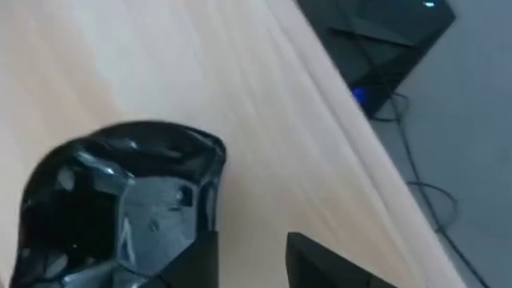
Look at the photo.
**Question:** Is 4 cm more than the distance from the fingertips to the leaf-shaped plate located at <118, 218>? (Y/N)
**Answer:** N

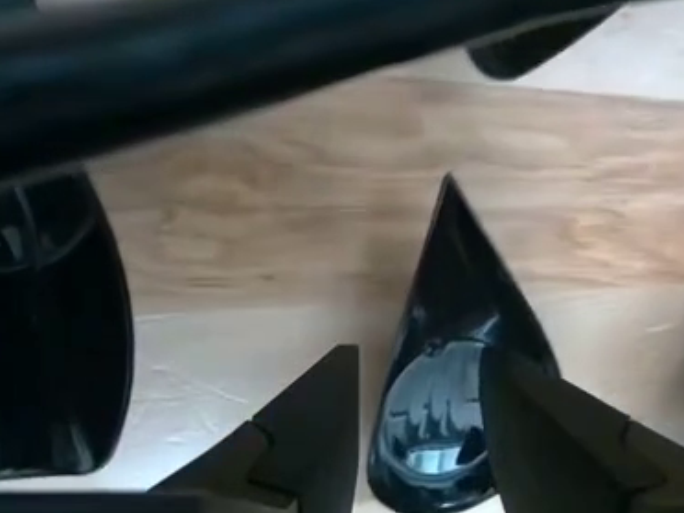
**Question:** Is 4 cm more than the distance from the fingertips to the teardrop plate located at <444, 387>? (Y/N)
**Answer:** Y

